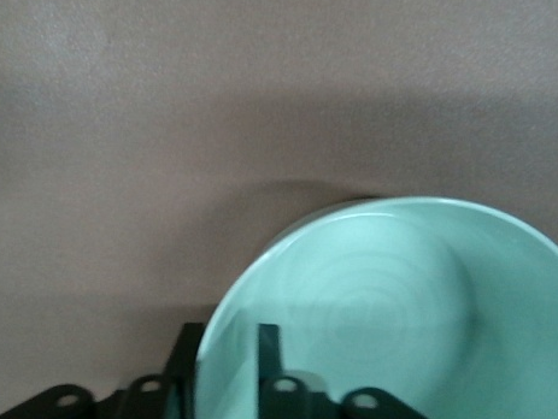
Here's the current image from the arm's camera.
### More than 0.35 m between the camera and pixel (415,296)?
No

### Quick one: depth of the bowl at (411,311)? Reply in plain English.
Depth: 0.179 m.

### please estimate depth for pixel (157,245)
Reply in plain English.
0.166 m.

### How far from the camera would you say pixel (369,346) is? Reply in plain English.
0.182 m from the camera.

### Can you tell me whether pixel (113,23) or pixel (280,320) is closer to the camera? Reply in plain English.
Looks like pixel (113,23).

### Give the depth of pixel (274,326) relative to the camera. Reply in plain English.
The camera is 0.160 m from pixel (274,326).

